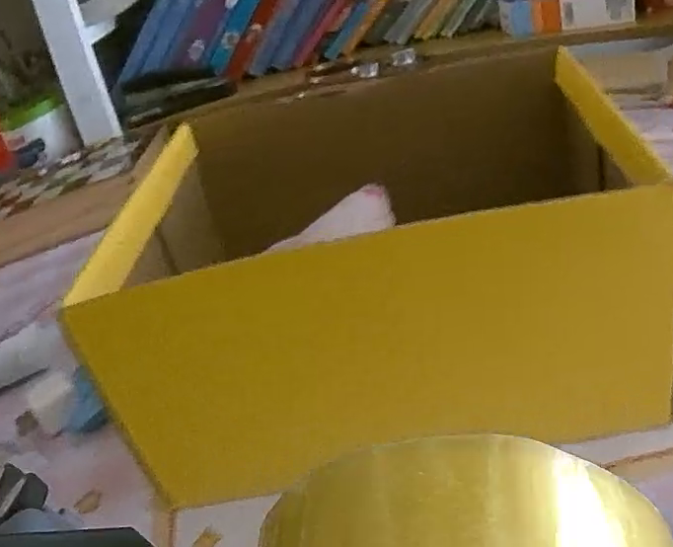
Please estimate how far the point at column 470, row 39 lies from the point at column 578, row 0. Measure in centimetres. About 12.6 cm.
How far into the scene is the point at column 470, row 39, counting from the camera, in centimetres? About 78.8 cm.
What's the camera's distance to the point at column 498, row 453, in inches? About 4.1 in.
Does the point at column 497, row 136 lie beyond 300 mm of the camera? Yes.
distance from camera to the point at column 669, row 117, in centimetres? About 58.3 cm.
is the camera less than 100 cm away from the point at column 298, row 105 Yes.
